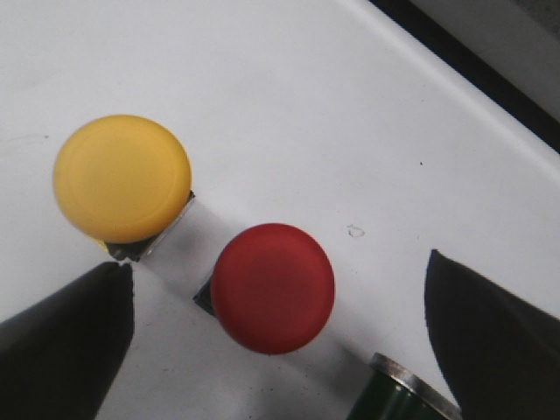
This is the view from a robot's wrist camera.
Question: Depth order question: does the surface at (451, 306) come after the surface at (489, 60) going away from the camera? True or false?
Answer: False.

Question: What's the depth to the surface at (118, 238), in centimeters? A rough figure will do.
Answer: 12

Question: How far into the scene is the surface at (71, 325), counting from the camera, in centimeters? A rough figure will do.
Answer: 8

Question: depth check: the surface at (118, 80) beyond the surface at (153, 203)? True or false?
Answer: True.

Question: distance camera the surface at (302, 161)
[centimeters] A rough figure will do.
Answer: 22

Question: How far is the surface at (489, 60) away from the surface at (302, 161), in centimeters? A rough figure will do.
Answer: 13

